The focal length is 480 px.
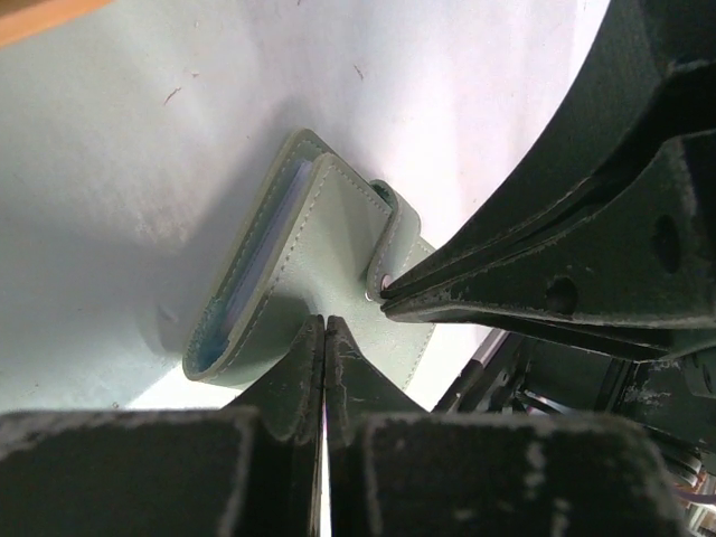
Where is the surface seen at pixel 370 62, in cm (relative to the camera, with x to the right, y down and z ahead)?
(0.4, -7.0, 16.4)

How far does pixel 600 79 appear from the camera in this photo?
0.260 ft

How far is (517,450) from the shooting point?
0.107 feet

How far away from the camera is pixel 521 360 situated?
1.208 feet

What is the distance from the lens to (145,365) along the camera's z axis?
5.00 inches

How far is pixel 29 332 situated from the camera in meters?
0.101

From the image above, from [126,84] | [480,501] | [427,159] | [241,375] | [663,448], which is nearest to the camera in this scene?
[480,501]

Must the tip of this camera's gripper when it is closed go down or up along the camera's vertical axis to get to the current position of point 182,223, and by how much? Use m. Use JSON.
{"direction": "up", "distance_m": 0.030}

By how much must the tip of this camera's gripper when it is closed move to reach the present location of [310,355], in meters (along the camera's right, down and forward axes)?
(0.000, 0.001, -0.040)

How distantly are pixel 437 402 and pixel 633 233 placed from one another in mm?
249

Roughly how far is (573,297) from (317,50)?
0.335 feet

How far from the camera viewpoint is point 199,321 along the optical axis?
0.445ft

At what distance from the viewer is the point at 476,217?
0.402ft

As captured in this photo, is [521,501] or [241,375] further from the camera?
[241,375]

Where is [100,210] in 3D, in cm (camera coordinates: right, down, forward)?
(-5.9, -1.3, 10.6)

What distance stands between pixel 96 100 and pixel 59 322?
51mm

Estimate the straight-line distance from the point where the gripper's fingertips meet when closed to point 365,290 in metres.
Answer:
0.024

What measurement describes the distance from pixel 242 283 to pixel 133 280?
31 millimetres

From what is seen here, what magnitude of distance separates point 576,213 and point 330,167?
2.57 inches

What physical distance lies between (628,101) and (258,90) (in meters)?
0.092

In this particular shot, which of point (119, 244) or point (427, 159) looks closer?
point (119, 244)

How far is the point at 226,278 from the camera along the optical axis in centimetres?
13.7

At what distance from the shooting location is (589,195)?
0.291ft

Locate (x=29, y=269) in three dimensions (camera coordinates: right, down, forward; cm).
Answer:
(-7.0, 0.0, 9.7)

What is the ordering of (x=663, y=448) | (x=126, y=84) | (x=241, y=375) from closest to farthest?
(x=126, y=84) < (x=241, y=375) < (x=663, y=448)

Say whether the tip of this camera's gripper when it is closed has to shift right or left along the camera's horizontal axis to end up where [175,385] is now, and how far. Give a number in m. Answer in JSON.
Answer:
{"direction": "left", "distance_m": 0.042}
